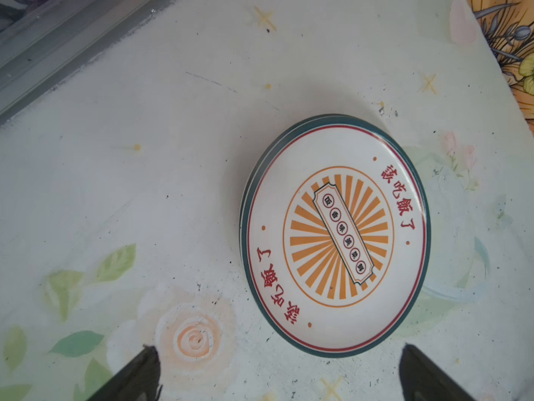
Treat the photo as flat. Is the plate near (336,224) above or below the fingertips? In the photo, the plate near (336,224) is above the fingertips.
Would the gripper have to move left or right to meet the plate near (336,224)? Right, I think.
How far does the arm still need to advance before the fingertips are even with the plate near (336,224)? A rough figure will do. 5 in or so.
